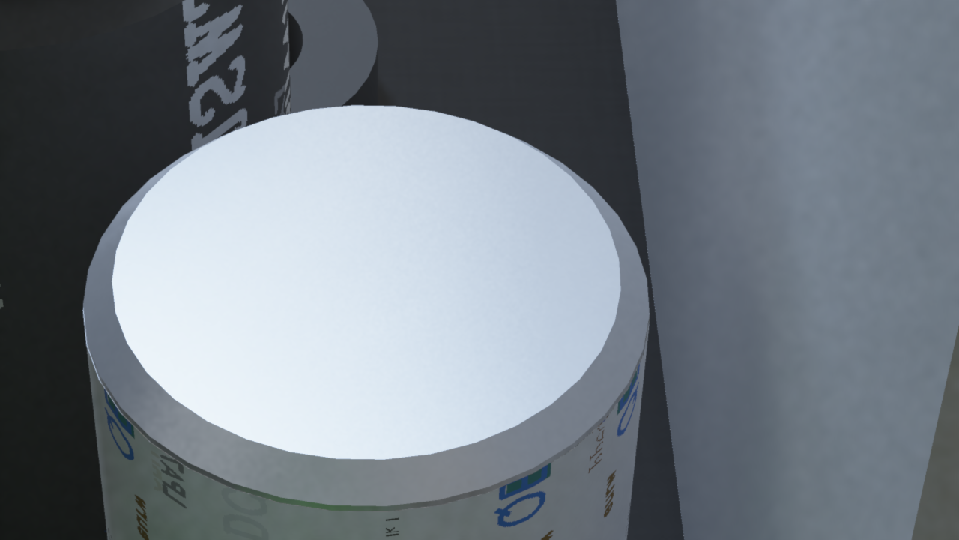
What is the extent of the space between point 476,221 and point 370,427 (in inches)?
1.56

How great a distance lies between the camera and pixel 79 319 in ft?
1.304

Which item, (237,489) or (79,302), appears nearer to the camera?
(237,489)

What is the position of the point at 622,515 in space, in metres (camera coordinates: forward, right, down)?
(0.355, 0.019, 0.033)

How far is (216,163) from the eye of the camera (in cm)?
35.4

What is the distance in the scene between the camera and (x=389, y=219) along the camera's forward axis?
1.137 feet

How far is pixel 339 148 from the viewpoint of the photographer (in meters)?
0.357

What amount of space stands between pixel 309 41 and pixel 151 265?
18.3 cm

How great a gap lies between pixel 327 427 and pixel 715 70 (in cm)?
11.7

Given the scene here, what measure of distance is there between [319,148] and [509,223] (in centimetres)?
2.9

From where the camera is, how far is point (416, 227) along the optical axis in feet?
1.134

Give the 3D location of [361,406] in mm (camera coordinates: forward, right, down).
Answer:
(322, -15, 17)

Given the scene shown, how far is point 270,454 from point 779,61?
3.46 inches

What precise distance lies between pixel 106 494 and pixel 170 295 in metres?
0.033

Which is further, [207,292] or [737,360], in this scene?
[737,360]

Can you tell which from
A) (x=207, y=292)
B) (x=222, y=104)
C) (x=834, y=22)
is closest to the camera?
(x=834, y=22)

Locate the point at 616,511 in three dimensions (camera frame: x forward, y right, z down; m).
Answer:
(0.349, 0.018, 0.032)

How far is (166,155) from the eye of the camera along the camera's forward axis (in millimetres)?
384

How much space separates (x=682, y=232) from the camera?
1.477ft

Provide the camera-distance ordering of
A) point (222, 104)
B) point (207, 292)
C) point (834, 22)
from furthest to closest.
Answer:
1. point (222, 104)
2. point (207, 292)
3. point (834, 22)

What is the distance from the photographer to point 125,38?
0.365 metres

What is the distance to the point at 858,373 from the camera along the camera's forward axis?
295 mm
